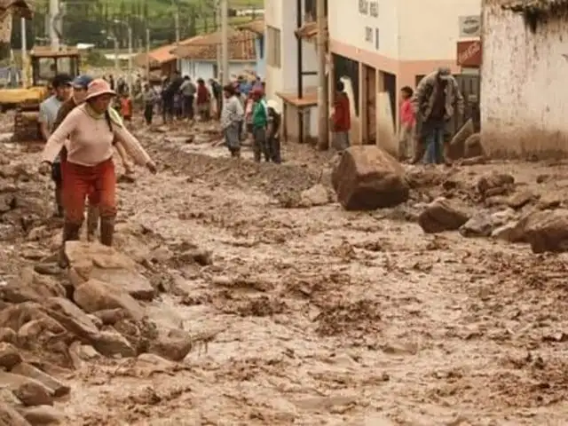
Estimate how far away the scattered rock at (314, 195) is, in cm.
1867.2
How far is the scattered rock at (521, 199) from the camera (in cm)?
1600.0
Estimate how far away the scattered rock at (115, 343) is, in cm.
932.8
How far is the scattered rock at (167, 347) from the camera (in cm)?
954.7
